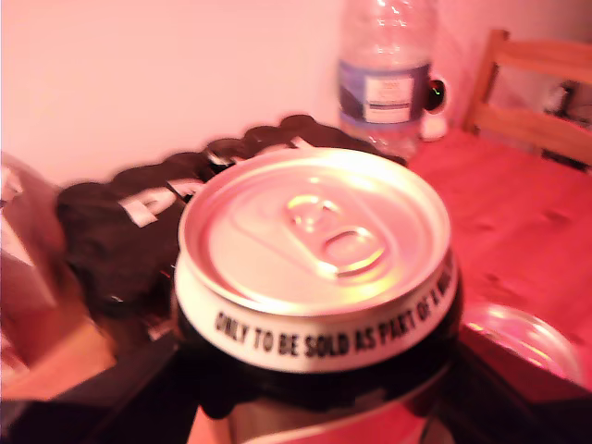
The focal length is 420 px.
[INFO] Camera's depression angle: 35°
